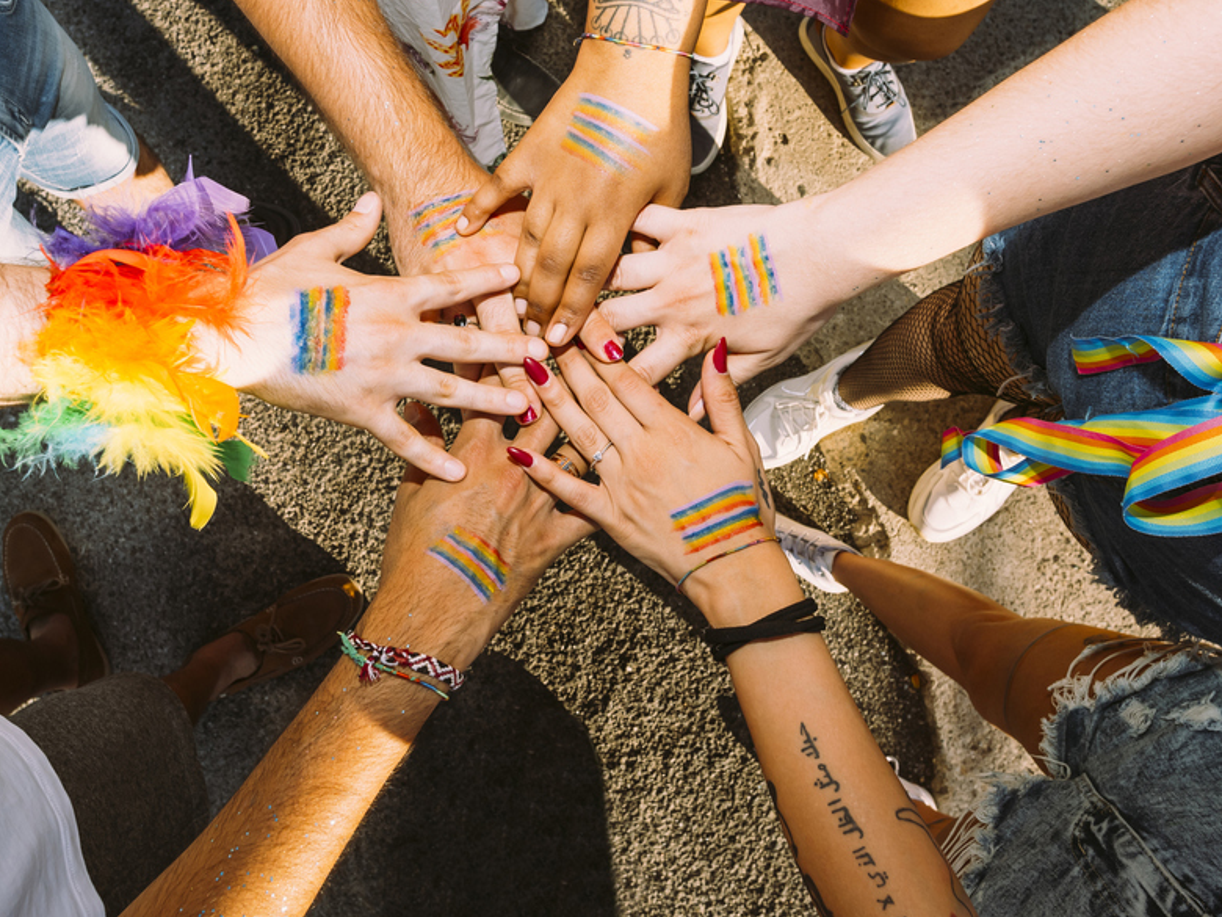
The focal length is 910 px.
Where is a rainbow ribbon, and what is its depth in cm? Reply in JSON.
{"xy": [1185, 428], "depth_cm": 55.7}
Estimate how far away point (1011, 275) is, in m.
0.737
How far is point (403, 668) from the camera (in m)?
0.700
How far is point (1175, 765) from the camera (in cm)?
61.3
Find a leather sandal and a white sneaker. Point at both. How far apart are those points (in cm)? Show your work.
Leather sandal: pixel (49, 585), depth ≈ 97.3 cm
White sneaker: pixel (956, 496), depth ≈ 95.0 cm
Difference in the image plane ≈ 96.7 cm
Depth difference = 97.3 − 95.0 = 2.3 cm
Straight-line distance = √(difference in the image plane² + depth difference²) = √(96.7² + 2.3²) = 96.7 cm
